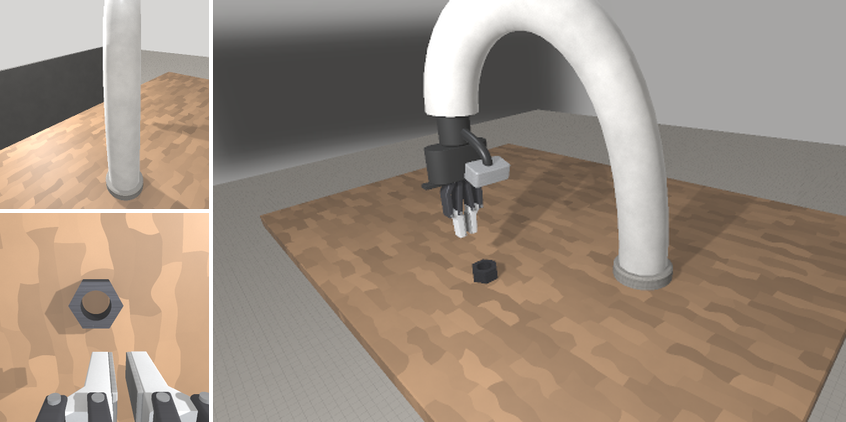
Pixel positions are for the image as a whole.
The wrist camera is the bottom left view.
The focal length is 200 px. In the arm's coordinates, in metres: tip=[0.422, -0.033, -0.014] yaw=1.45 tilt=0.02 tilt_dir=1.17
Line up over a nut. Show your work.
Nut: pixel (99, 318)
Where the gripper would land: (109, 322)
Offset right in the image ~ -0.010 m
Offset up in the image ~ 0.009 m
Image right, in the arm's axes = (cos(yaw), sin(yaw)) = (cos(1.45), sin(1.45)) = (0.121, 0.993)
Image up, in the arm's axes = (-sin(yaw), cos(yaw)) = (-0.993, 0.121)
Move = offset right * image right + offset up * image up = -0.010 * (0.121, 0.993) + 0.009 * (-0.993, 0.121) = (-0.010, -0.009) m
Goal = tip + move = (0.422, -0.033) + (-0.010, -0.009) = (0.412, -0.042) m
Distance to move = sqrt((-0.010)**2 + (-0.009)**2) = 0.013 m
Already lined up (within 0.02 m)? 0.013 < 0.02, so yes
